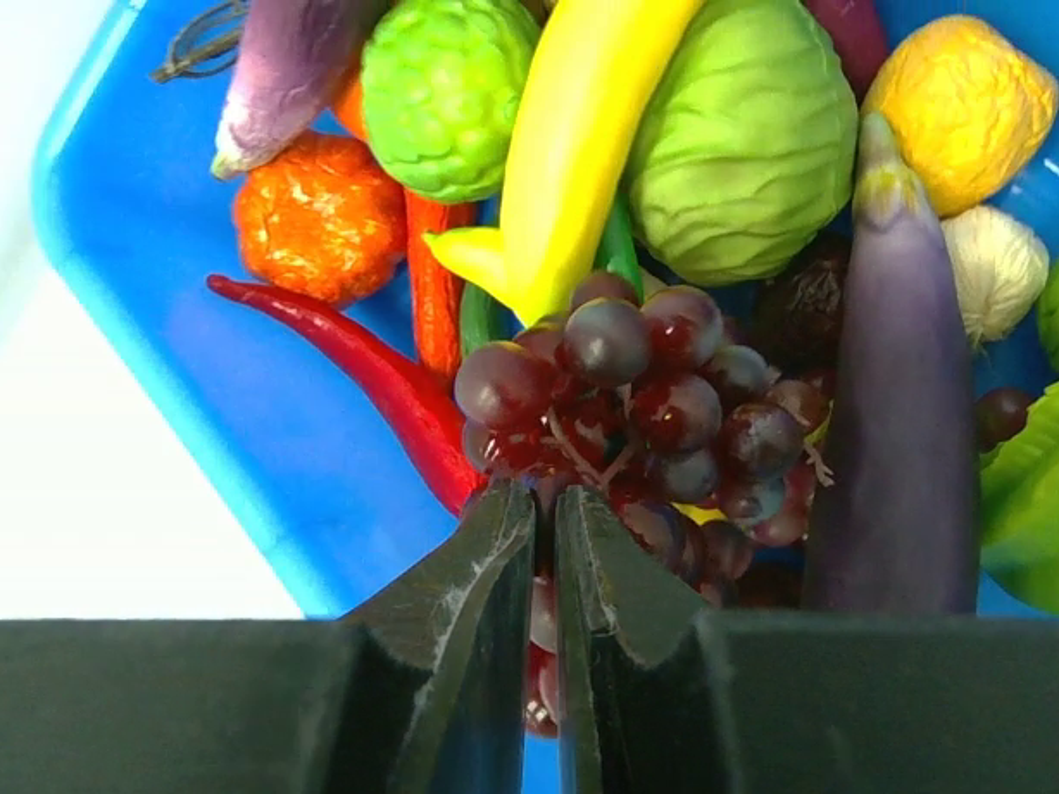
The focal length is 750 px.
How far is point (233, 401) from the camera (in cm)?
27.4
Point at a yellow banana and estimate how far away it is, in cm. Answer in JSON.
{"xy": [609, 38], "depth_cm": 20.6}
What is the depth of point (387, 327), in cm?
35.7
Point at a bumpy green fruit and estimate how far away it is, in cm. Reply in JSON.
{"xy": [447, 52], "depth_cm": 23.2}
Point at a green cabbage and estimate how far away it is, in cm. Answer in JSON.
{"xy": [737, 176], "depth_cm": 21.8}
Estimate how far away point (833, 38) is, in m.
0.257
